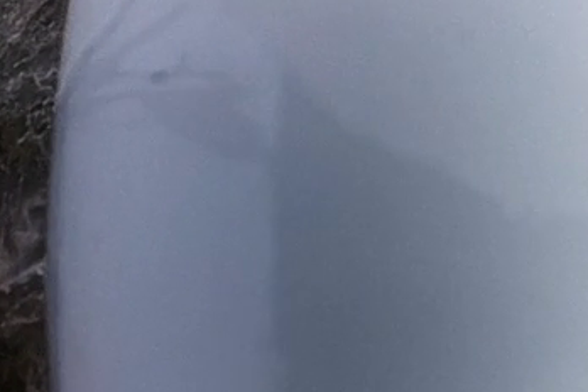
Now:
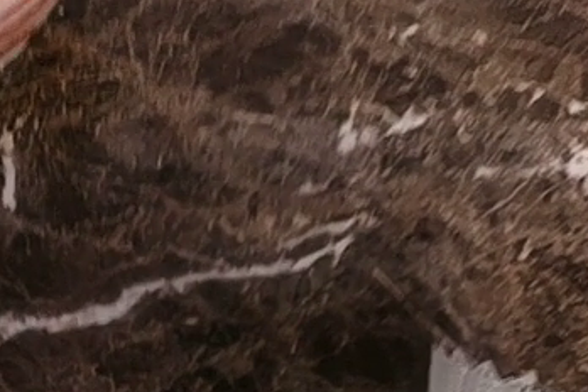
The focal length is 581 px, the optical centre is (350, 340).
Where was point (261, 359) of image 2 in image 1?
out of view
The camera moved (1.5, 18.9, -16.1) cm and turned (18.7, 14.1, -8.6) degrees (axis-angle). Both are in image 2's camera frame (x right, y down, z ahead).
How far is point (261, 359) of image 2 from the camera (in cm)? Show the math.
Same point in image 1: out of view, so can't triangulate
Depth ≈ 21.7 cm
